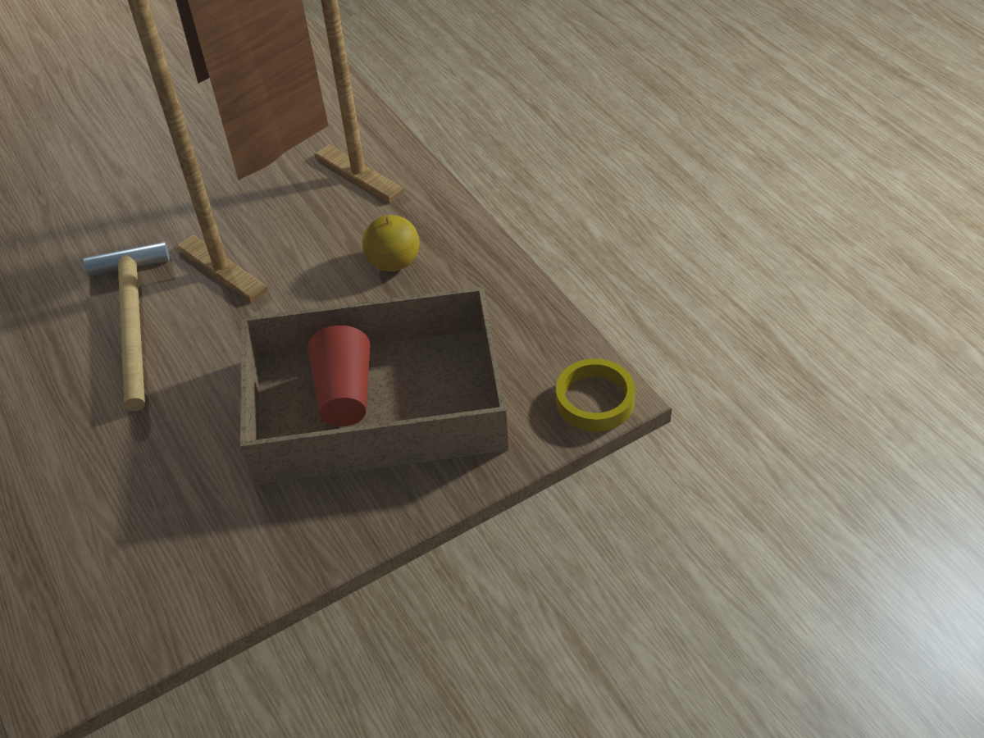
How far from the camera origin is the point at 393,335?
146.1 cm

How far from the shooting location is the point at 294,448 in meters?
1.296

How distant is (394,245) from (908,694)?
1084 millimetres

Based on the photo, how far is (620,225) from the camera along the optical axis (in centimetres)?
255.9

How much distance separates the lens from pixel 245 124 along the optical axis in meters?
1.447

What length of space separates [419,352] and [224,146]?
1.773 feet

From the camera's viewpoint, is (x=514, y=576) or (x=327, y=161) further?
(x=514, y=576)

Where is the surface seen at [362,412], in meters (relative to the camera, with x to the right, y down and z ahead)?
(-0.153, 0.051, 1.352)

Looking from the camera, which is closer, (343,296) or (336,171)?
(343,296)

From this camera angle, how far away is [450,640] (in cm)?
191.5

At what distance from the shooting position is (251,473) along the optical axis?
4.328 feet

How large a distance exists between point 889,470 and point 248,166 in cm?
128.7

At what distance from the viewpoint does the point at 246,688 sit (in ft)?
6.154

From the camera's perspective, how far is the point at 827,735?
5.839 ft

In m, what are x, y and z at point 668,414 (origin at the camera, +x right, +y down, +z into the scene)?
(0.214, 0.055, 1.389)

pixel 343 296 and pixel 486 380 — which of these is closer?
pixel 486 380

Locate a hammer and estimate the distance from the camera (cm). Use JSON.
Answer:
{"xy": [129, 310], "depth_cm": 149.7}

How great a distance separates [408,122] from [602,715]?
5.225ft
